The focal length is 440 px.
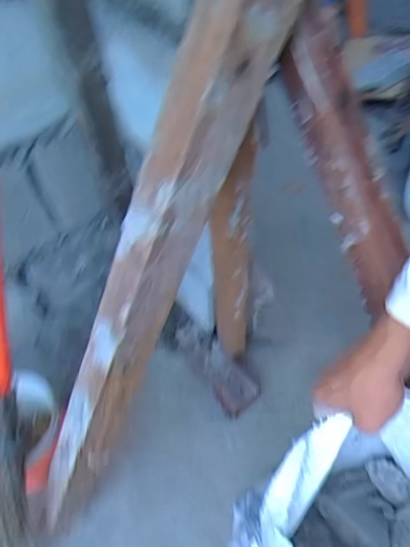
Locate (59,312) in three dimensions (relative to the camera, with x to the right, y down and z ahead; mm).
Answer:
(-331, 89, 995)

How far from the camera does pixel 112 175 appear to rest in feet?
2.456

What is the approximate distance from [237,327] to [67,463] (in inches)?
14.66

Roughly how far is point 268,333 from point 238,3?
72.1cm

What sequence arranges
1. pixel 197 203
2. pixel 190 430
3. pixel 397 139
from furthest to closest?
pixel 397 139 > pixel 190 430 > pixel 197 203

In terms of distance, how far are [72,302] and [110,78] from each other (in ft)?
1.800

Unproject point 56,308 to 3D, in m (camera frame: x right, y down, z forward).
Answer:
(-0.337, 0.078, 0.987)

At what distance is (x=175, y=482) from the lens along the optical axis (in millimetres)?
849

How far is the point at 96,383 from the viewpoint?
528 mm

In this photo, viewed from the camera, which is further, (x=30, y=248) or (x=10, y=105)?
(x=30, y=248)

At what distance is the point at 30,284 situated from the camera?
0.898 m

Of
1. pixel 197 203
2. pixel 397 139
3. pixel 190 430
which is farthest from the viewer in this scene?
pixel 397 139

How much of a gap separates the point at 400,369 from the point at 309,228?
836mm

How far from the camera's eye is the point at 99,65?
0.606m

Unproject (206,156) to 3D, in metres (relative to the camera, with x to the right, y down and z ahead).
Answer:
(0.001, -0.102, 0.376)

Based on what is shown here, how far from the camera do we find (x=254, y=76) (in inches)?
13.77

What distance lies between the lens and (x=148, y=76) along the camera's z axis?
0.529 m

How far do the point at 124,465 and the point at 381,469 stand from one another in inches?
19.76

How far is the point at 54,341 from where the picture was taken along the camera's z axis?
38.94 inches

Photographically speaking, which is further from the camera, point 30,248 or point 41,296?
point 41,296

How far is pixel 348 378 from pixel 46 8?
0.550m

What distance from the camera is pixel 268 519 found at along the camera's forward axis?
1.318 ft

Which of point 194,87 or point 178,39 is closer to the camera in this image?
point 194,87
